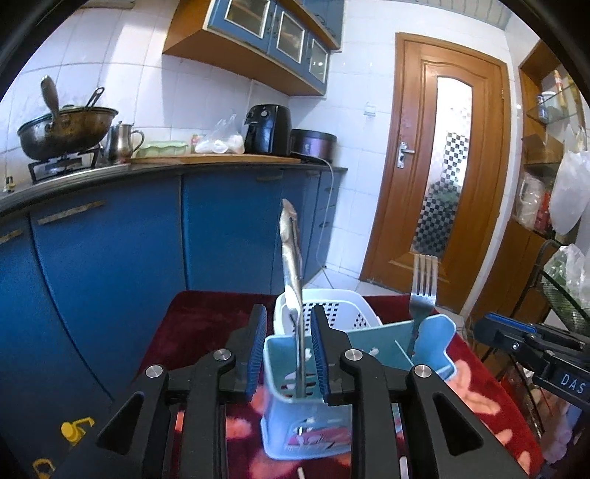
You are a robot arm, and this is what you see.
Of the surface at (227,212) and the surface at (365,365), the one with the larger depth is the surface at (227,212).
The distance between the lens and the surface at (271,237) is 95.1 cm.
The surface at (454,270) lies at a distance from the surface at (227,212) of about 149.3 cm.
